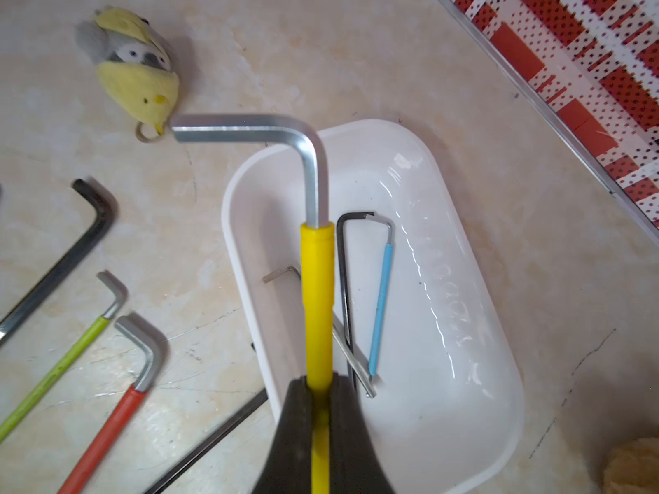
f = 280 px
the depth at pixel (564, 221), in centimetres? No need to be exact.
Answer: 31 cm
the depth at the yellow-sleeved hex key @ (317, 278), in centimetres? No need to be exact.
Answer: 8 cm
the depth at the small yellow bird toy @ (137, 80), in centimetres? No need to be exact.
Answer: 21 cm
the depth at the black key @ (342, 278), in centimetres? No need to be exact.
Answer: 26 cm
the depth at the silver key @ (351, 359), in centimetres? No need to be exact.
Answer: 25 cm
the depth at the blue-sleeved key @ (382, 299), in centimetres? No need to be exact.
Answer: 26 cm
